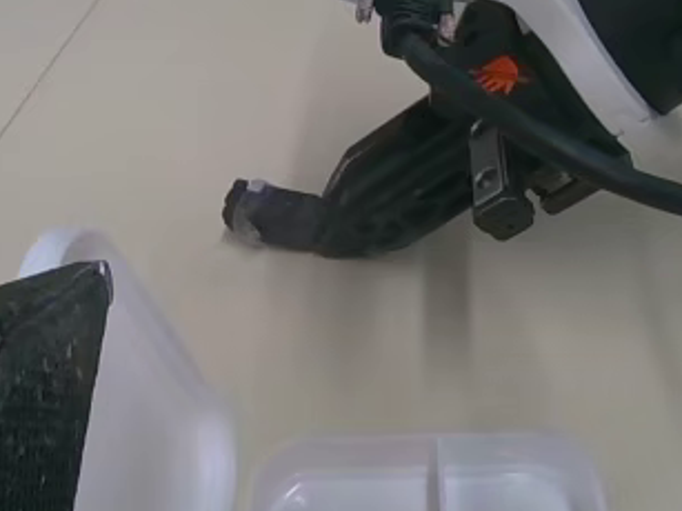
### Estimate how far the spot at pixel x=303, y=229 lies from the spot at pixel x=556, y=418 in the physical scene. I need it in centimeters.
Approximately 10.4 cm.

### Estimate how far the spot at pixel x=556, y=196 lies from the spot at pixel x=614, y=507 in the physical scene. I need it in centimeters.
Approximately 8.5 cm.

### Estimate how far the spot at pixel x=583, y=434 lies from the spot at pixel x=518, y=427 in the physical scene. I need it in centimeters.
Approximately 1.8 cm.

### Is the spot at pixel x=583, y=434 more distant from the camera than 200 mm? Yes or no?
Yes

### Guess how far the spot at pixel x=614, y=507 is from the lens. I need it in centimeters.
Looks like 23.6 cm.

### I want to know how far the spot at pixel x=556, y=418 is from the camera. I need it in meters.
About 0.255 m from the camera.

